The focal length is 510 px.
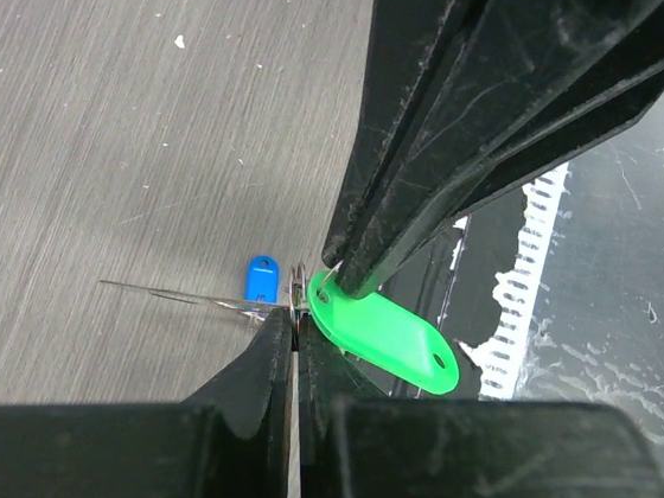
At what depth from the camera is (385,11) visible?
82mm

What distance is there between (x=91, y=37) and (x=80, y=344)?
0.747 ft

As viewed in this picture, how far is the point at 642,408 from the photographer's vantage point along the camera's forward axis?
39.6 centimetres

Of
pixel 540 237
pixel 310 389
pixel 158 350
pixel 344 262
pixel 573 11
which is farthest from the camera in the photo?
pixel 540 237

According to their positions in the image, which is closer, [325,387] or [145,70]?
[325,387]

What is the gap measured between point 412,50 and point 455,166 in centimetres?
2.0

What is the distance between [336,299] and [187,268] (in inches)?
10.21

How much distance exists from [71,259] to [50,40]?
0.166 metres

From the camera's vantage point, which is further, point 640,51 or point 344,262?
point 344,262

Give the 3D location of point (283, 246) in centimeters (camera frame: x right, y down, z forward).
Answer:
(-3.5, -0.2, 37.4)

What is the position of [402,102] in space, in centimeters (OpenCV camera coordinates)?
(1.2, -2.5, 8.8)

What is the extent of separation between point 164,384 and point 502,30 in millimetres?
329

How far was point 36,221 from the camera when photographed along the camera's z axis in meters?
0.347

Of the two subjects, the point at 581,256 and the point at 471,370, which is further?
the point at 581,256

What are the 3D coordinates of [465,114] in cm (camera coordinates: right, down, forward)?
(2.1, -2.1, 8.2)

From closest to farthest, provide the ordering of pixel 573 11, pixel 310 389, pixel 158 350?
pixel 573 11, pixel 310 389, pixel 158 350

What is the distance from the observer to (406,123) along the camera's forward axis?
0.091 meters

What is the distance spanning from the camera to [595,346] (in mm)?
398

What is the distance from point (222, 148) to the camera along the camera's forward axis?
378 mm

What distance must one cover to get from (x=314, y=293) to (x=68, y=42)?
1.171ft

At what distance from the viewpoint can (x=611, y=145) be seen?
1.408 feet

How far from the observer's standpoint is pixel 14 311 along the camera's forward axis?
335mm

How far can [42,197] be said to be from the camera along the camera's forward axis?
35.0 centimetres
